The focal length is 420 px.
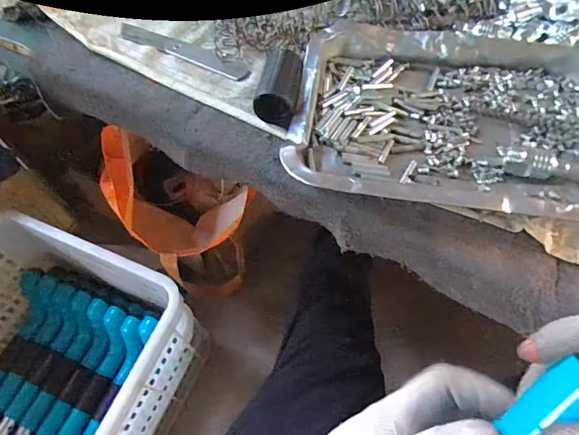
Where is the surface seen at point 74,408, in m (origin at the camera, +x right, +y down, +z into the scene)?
(-0.361, 0.320, 0.699)

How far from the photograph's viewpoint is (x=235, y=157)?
352 millimetres

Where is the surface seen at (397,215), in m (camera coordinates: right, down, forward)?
(0.082, -0.002, 0.315)

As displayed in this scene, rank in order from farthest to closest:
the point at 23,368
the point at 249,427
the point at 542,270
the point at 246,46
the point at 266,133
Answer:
the point at 23,368 → the point at 249,427 → the point at 246,46 → the point at 266,133 → the point at 542,270

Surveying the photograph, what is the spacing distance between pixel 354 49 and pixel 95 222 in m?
0.742

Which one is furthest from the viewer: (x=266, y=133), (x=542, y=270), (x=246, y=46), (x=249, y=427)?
(x=249, y=427)

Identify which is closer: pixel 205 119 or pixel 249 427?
pixel 205 119

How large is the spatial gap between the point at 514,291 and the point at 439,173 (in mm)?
100

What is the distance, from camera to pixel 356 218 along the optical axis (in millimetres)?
325

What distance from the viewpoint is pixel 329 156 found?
1.098 feet

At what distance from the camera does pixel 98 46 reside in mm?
410

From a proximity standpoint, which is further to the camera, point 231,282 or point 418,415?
point 231,282

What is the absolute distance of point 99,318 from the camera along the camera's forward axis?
0.719 m

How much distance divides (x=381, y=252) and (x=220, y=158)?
0.520 ft

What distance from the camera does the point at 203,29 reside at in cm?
42.3

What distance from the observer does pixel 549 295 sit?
28.2 cm

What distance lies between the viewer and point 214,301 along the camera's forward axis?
827 mm

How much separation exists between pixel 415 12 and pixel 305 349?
39.2 centimetres

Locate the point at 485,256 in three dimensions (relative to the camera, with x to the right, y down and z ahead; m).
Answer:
(0.139, 0.028, 0.295)

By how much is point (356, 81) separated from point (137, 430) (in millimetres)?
599

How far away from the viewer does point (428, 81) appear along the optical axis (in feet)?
1.233

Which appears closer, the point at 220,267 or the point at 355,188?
the point at 355,188

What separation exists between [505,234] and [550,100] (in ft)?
0.453
